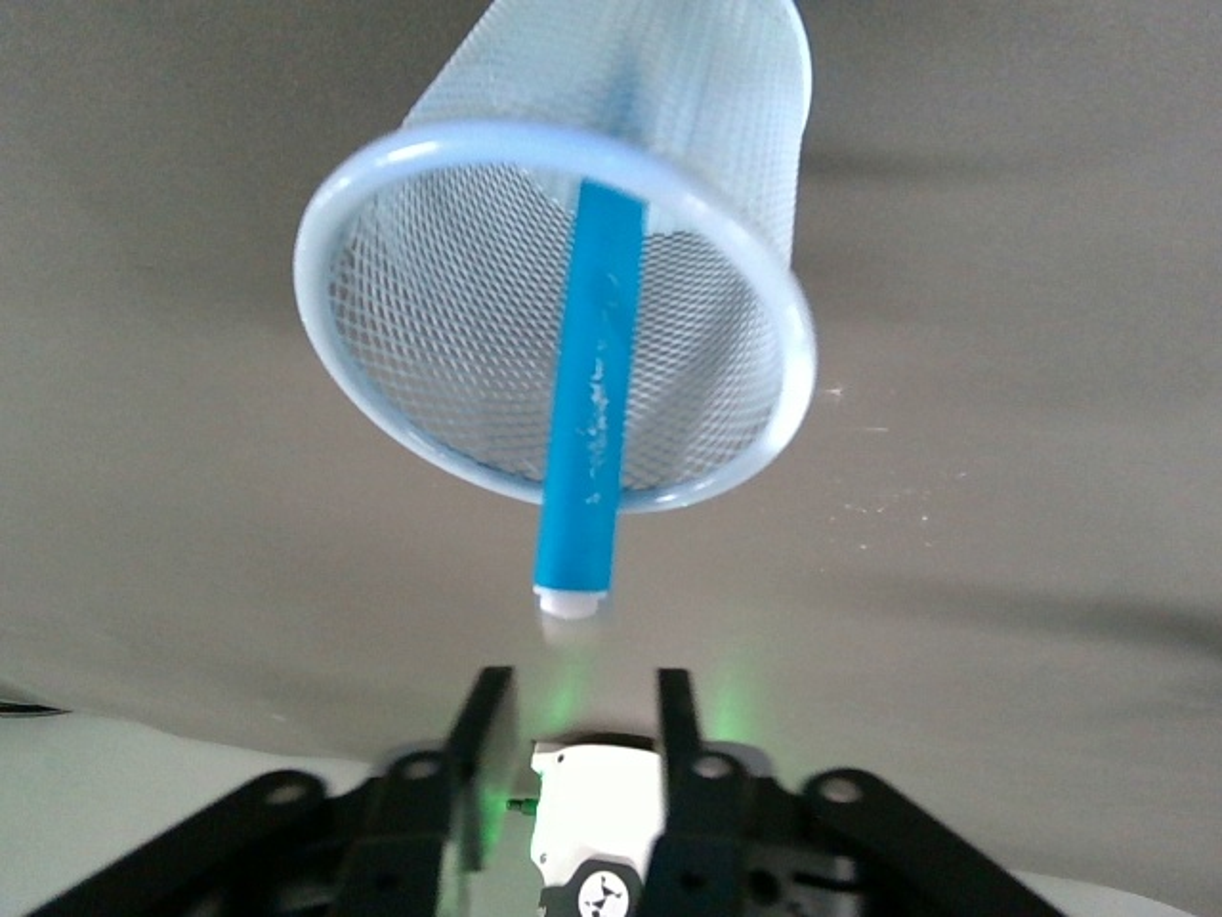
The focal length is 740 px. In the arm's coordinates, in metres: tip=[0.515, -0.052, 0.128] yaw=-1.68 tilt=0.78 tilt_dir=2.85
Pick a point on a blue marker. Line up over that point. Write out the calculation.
Blue marker: at (587, 411)
Going straight down, the gripper lands at: (649, 326)
Error right in the picture ≈ -0.002 m
Error up in the picture ≈ 0.061 m (as if seen from straight overhead; perspective puts the point's pixel below the landing spot)
Picture right, in the arm's axes = (cos(yaw), sin(yaw)) = (cos(-1.68), sin(-1.68)) = (-0.109, -0.994)
Picture up, in the arm's axes = (-sin(yaw), cos(yaw)) = (0.994, -0.109)
Move = error right · picture right + error up · picture up = -0.002 · (-0.109, -0.994) + 0.061 · (0.994, -0.109) = (0.061, -0.005) m
New position = tip + move = (0.515, -0.052) + (0.061, -0.005) = (0.576, -0.057) m
Distance to move = √(0.061² + (-0.005)²) = 0.061 m
Lined up before the move (within 0.02 m)? 0.061 ≥ 0.02, so no
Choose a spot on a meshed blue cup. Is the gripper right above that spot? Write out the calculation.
Meshed blue cup: at (455, 287)
Going straight down, the gripper lands at: (649, 326)
Error right in the picture ≈ -0.037 m
Error up in the picture ≈ 0.063 m
Picture right, in the arm's axes = (cos(yaw), sin(yaw)) = (cos(-1.68), sin(-1.68)) = (-0.109, -0.994)
Picture up, in the arm's axes = (-sin(yaw), cos(yaw)) = (0.994, -0.109)
Move = error right · picture right + error up · picture up = -0.037 · (-0.109, -0.994) + 0.063 · (0.994, -0.109) = (0.067, 0.030) m
New position = tip + move = (0.515, -0.052) + (0.067, 0.030) = (0.582, -0.022) m
Distance to move = √(0.067² + 0.030²) = 0.073 m
Lined up (within 0.02 m)? 0.073 ≥ 0.02, so no
